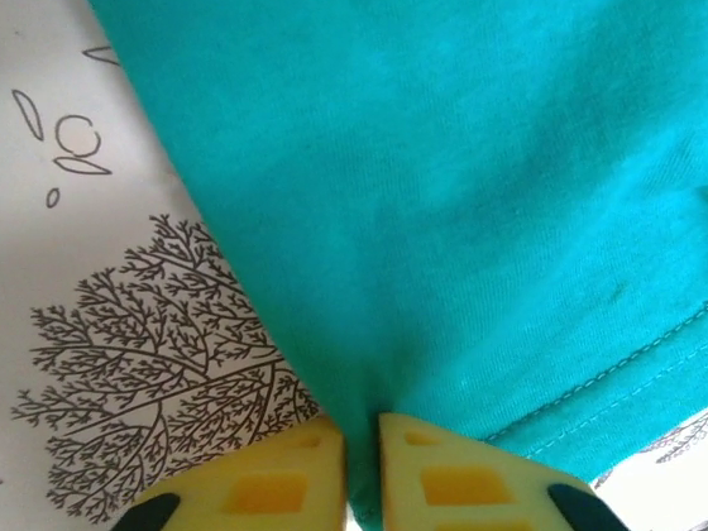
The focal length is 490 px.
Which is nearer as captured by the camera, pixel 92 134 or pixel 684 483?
pixel 92 134

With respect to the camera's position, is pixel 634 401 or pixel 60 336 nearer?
pixel 60 336

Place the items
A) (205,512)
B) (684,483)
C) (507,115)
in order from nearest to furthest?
(205,512) < (507,115) < (684,483)

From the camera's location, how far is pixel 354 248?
0.272 ft

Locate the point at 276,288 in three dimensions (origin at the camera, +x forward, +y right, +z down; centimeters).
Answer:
(8.2, -1.3, 0.4)

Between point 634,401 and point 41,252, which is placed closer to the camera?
point 41,252

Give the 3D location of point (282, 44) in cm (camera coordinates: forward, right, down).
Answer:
(7.2, -1.1, -3.3)

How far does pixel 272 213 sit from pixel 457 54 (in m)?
0.04

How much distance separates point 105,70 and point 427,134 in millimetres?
49

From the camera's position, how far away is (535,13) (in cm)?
7.9

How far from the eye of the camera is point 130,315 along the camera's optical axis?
79 millimetres

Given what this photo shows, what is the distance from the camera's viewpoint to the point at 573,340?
0.317 feet

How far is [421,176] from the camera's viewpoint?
3.25 inches

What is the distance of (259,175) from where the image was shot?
7.6 cm

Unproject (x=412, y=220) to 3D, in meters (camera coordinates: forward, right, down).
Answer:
(0.084, 0.010, -0.008)

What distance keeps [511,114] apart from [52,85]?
0.07 metres

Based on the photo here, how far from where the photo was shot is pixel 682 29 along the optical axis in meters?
0.08

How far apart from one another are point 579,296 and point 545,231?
0.02 metres

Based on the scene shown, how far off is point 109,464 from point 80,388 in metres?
0.01

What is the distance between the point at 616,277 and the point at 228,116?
77 mm

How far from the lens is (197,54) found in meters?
0.07

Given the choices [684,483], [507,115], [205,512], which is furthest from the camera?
[684,483]

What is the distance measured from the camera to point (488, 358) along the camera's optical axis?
0.303ft
